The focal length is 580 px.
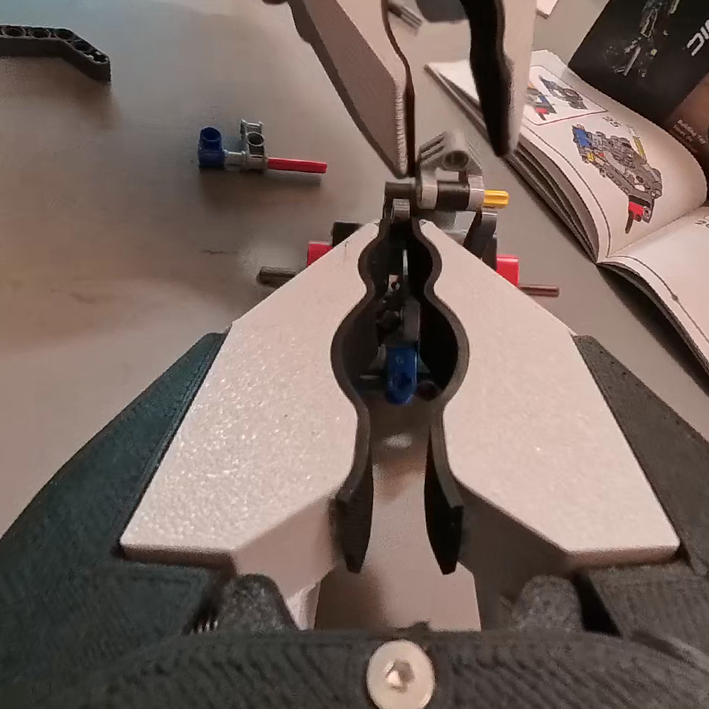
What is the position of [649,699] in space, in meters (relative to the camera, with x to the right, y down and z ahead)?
(0.025, 0.028, 0.051)

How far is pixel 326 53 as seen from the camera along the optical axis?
0.133 m

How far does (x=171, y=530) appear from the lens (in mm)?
71

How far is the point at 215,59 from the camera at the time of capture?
239mm

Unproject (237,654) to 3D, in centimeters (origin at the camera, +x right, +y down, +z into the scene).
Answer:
(-1.0, 2.6, 5.6)

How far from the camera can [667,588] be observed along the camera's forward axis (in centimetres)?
6.2

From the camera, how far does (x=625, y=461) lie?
0.074 meters

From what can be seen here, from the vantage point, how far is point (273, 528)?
70 millimetres

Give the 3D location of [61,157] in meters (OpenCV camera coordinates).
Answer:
(-0.097, -0.068, 0.195)

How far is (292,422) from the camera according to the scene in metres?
0.082

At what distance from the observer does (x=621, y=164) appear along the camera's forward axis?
0.856 ft

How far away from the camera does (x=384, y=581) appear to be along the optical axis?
164mm
